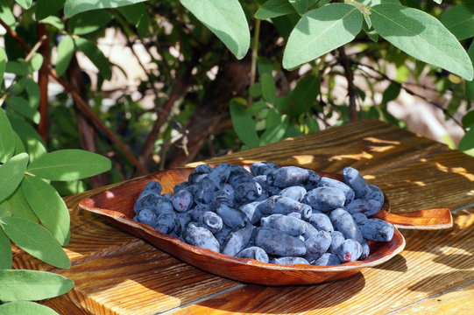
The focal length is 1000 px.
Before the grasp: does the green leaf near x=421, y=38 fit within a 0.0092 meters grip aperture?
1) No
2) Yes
1
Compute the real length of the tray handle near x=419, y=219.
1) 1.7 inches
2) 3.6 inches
1
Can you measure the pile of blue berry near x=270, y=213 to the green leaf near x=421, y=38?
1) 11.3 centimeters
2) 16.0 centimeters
1
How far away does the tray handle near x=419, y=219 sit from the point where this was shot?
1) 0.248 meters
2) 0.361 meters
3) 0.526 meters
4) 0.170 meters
3
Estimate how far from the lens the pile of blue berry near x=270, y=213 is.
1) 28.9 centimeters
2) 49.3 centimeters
2
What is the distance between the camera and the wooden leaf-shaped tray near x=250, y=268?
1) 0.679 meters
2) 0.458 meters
2
